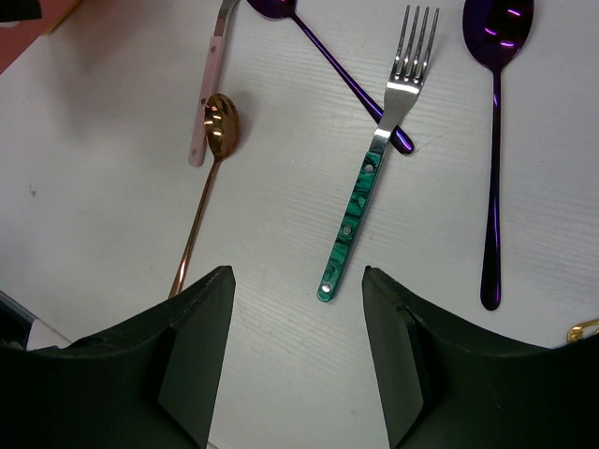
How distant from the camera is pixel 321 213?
0.285 m

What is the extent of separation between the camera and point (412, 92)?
256 mm

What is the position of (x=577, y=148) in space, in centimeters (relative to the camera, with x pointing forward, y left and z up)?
(21.7, -16.8, 4.4)

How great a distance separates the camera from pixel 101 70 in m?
0.398

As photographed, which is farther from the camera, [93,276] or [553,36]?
[93,276]

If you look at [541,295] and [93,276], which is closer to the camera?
[541,295]

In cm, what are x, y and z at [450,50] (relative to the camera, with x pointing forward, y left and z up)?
(24.8, -10.5, 11.7)

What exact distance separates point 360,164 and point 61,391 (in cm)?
24.7

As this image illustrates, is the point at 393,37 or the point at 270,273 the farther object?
the point at 270,273

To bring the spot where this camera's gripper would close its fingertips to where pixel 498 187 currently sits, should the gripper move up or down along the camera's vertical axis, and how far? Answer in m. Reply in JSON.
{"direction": "up", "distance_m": 0.043}

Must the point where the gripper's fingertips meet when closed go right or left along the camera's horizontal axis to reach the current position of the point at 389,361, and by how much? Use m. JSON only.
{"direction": "right", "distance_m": 0.026}

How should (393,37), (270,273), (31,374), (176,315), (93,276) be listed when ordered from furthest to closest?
(93,276) > (270,273) > (393,37) > (176,315) > (31,374)

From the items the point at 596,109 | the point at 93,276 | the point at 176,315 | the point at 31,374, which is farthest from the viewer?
the point at 93,276

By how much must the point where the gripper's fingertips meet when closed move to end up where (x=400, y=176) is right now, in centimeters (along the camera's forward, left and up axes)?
(11.2, -7.3, 5.4)

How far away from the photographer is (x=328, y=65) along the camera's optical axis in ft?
0.937

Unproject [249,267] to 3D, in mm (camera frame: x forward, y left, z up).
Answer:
(311, 39, -37)

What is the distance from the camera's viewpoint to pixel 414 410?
8.1cm

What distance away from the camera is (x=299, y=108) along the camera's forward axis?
0.295m

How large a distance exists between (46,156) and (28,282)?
15.5 cm

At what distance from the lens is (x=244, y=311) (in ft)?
1.023

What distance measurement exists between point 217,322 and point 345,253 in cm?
15.9

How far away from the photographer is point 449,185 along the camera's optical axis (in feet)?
0.809

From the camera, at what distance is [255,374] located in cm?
30.5

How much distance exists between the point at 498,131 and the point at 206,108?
0.718ft

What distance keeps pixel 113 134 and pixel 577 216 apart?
16.07 inches

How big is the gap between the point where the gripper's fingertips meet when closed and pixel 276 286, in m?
0.155

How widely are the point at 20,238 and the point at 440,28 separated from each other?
51.0 cm
